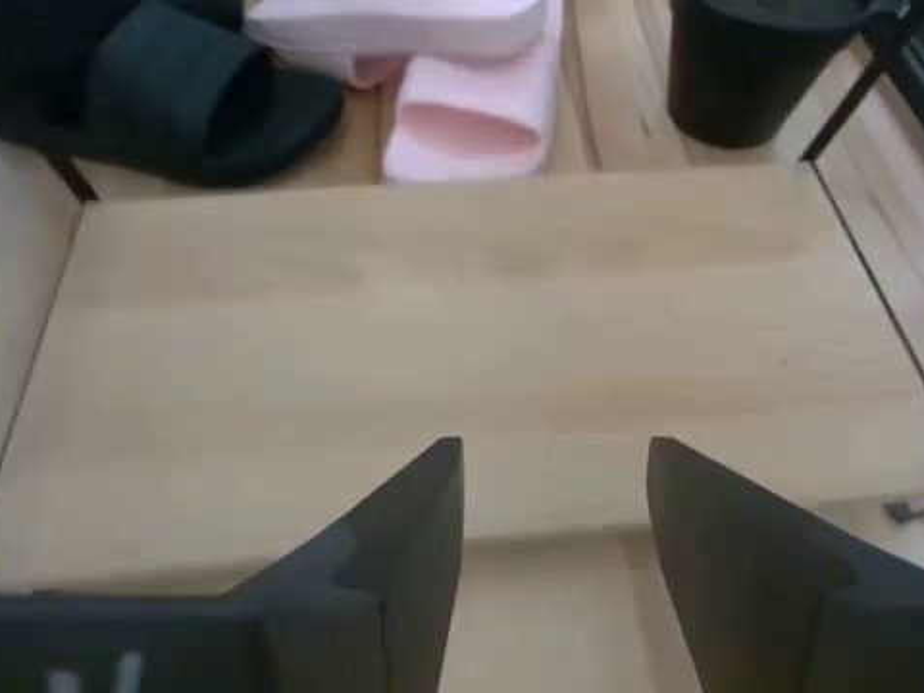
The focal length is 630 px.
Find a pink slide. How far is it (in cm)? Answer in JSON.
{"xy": [478, 106], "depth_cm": 37.5}
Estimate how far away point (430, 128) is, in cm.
38.9
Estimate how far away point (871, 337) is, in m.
0.296
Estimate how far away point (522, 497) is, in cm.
25.0
